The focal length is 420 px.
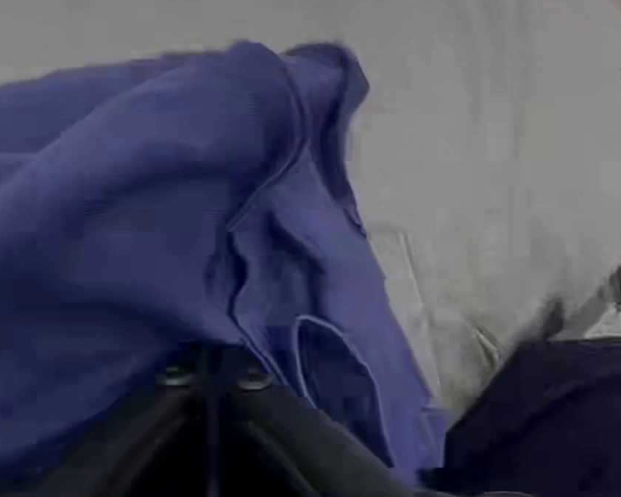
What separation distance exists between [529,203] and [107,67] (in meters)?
0.240

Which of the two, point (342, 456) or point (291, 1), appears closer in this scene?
point (342, 456)

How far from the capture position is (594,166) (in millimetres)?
293

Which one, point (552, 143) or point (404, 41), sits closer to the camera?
point (404, 41)

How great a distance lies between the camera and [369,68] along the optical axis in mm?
195

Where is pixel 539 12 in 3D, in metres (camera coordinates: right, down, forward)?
(0.224, -0.200, 0.313)

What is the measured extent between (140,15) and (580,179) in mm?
310

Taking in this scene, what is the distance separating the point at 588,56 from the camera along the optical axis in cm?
34.9

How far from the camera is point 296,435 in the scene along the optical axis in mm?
75

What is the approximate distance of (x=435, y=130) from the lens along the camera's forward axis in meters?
0.212

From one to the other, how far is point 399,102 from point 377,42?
0.035 meters

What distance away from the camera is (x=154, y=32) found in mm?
145

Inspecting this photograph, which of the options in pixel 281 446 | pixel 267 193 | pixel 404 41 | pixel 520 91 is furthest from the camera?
pixel 520 91

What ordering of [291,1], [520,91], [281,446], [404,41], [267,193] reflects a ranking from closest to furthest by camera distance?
[281,446] < [267,193] < [291,1] < [404,41] < [520,91]

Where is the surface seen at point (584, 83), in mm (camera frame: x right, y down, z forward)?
(262, -134, 321)

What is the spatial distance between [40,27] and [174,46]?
2.23 inches

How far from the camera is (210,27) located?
0.515 ft

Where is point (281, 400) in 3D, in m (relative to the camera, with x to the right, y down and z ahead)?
(-0.005, 0.030, 0.080)

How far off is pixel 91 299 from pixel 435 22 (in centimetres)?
24.4

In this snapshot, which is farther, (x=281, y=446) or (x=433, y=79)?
(x=433, y=79)

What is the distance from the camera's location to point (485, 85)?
0.789 ft

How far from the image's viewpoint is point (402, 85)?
20.5 centimetres

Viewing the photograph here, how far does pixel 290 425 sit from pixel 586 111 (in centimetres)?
36.8
